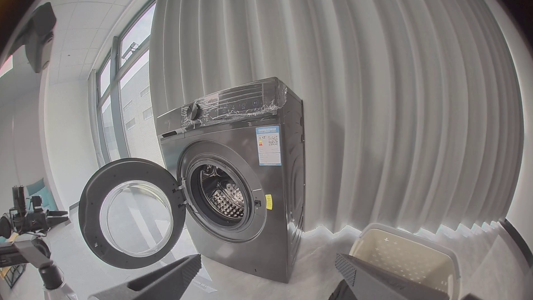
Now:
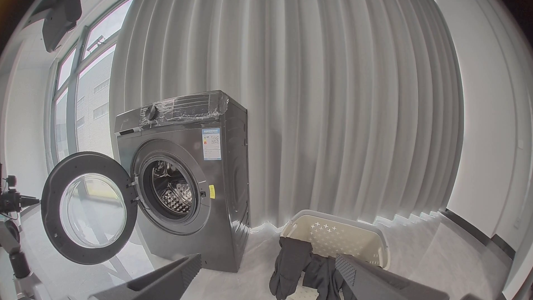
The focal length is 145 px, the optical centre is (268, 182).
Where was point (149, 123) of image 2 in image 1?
[192, 124]
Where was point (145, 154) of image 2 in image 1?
[191, 157]
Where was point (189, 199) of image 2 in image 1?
[240, 200]
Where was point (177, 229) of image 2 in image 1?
[229, 235]
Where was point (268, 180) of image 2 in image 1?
[327, 180]
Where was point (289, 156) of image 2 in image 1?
[352, 154]
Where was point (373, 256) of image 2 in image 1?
[441, 282]
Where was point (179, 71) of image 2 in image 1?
[220, 64]
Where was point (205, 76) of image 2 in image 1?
[249, 67]
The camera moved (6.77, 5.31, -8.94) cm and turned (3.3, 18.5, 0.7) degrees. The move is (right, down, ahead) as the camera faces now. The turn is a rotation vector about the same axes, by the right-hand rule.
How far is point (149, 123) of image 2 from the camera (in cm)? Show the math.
Same point in image 1: (192, 124)
Lens distortion: too large to triangulate
Depth by eye ≈ 44.4 cm
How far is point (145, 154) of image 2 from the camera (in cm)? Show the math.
Same point in image 1: (191, 157)
Lens distortion: too large to triangulate
Depth by eye ≈ 50.3 cm
